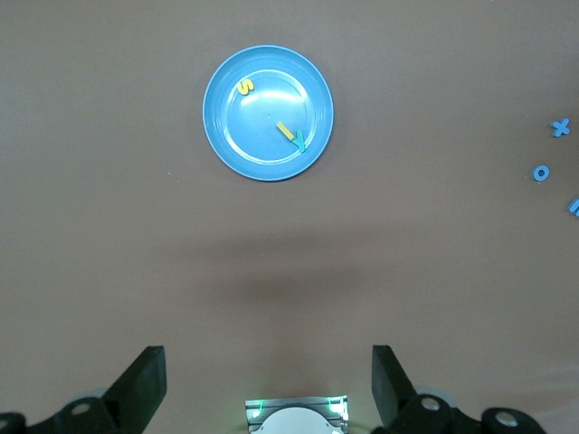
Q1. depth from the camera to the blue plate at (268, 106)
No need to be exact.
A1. 54 centimetres

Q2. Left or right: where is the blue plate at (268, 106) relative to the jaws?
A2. left

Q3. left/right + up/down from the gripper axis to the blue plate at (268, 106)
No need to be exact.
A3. left by 3 centimetres, up by 21 centimetres

